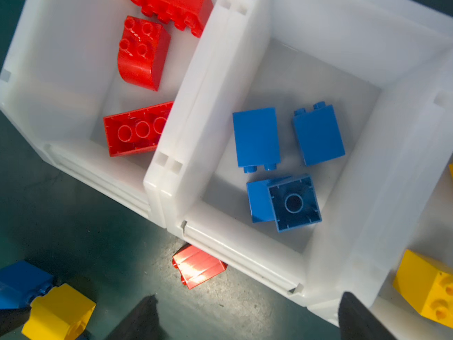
(1) Which arrow key, right or left, moves a cursor on this image from the yellow lego seen at x=448, y=299 toward the blue lego seen at x=316, y=125?
Solution: left
(2) To put the blue lego seen at x=316, y=125 dead centre, is aiming the camera a bit more to the left the correct fix?
Solution: no
(3) If this image were displayed mirrored, would the yellow brick seen at x=61, y=311 show up on the right or left half?
Solution: right
(4) Scanning the image from right to left, is the yellow lego seen at x=448, y=299 passed before the yellow brick seen at x=61, y=311?
Solution: yes
